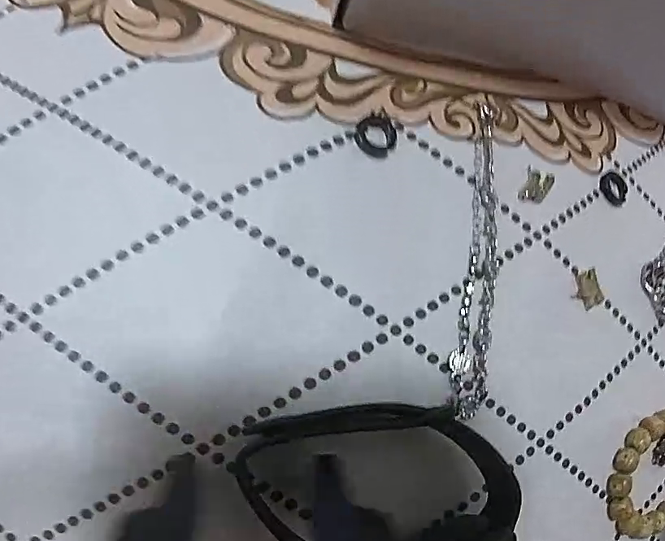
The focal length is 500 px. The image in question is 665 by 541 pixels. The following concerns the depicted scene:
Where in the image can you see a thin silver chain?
(478, 273)

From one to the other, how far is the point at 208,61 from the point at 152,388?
4.09 inches

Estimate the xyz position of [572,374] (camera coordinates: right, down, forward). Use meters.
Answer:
(0.083, 0.032, 0.155)

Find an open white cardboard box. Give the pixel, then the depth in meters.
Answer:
(531, 5), 0.146 meters

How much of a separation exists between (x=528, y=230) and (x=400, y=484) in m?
0.093

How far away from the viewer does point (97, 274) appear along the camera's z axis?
0.127m

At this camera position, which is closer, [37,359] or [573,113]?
[37,359]

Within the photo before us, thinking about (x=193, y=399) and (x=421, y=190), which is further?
(x=421, y=190)

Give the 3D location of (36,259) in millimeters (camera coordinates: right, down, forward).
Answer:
(-83, -5, 124)

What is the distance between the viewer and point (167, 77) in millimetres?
145

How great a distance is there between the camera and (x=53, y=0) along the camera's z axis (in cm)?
14.3

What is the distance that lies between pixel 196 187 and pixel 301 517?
0.098 m

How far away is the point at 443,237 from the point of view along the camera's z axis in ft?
0.502

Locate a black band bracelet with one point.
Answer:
(410, 478)

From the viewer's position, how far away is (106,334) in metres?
0.125

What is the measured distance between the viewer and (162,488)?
4.69 inches

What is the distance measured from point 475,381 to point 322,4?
0.454 ft

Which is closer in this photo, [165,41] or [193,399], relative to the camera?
[193,399]

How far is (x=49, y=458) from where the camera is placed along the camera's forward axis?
0.113 metres

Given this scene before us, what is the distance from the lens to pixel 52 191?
0.424 feet
